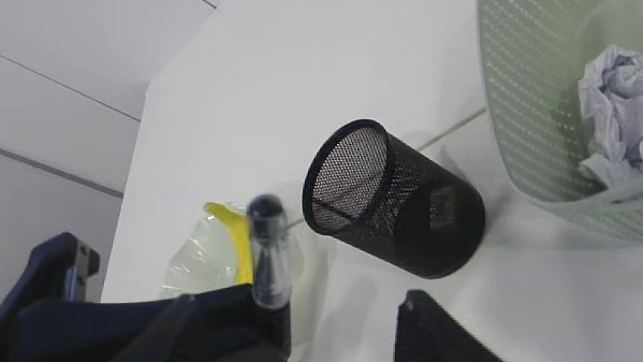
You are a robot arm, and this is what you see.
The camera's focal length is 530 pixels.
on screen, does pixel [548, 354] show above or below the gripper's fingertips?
below
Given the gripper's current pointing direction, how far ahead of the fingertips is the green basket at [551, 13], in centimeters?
27.2
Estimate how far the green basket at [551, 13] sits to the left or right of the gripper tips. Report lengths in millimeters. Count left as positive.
-177
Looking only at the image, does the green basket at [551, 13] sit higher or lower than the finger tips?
higher
